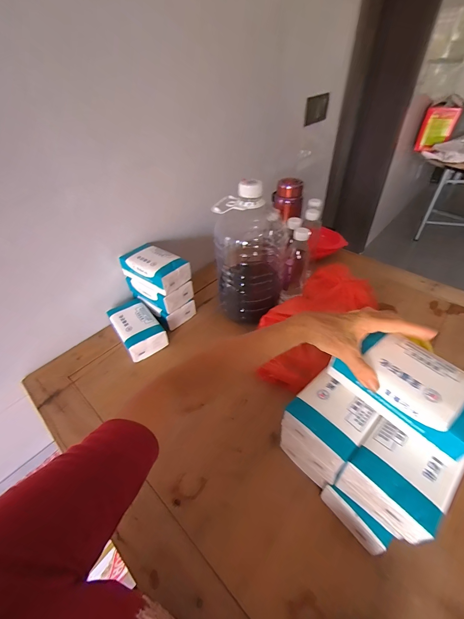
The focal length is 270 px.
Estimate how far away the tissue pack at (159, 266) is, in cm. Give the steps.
Endpoints: (127, 252), (184, 284)
True size ≈ 16.4 cm
Size in the image = √((184 - 127)² + (284 - 252)²) = 65 px
Distance from the camera = focal length · true size / size in the image = 270 · 16.4 / 65 = 68.1 cm
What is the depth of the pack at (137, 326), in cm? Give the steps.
Endpoints: (124, 303), (154, 354)
True size ≈ 15.0 cm
Size in the image = √((154 - 124)² + (354 - 303)²) = 59 px
Distance from the camera = focal length · true size / size in the image = 270 · 15.0 / 59 = 68.6 cm
